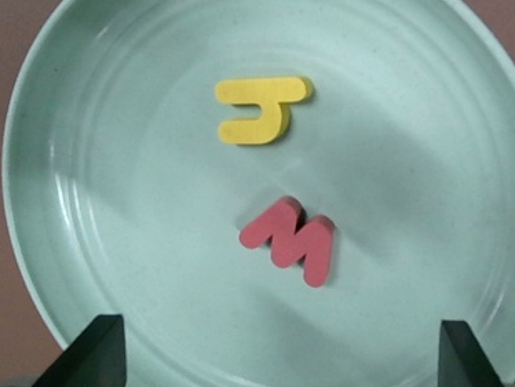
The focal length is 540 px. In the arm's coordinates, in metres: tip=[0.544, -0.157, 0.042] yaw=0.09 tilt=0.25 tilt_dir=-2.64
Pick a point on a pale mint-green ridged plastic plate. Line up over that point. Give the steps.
Pale mint-green ridged plastic plate: at (417, 148)
Where the gripper would land: (315, 284)
Gap right in the picture ≈ 0.038 m
Gap up in the picture ≈ 0.054 m
Picture right, in the arm's axes = (cos(yaw), sin(yaw)) = (cos(0.09), sin(0.09)) = (0.996, 0.090)
Picture up, in the arm's axes = (-sin(yaw), cos(yaw)) = (-0.090, 0.996)
Move = gap right × picture right + gap up × picture up = 0.038 × (0.996, 0.090) + 0.054 × (-0.090, 0.996) = (0.033, 0.057) m
Target = tip + move = (0.544, -0.157) + (0.033, 0.057) = (0.577, -0.100) m
Distance to move = √(0.033² + 0.057²) = 0.066 m
Lined up to begin with (within 0.02 m)? 0.066 ≥ 0.02, so no
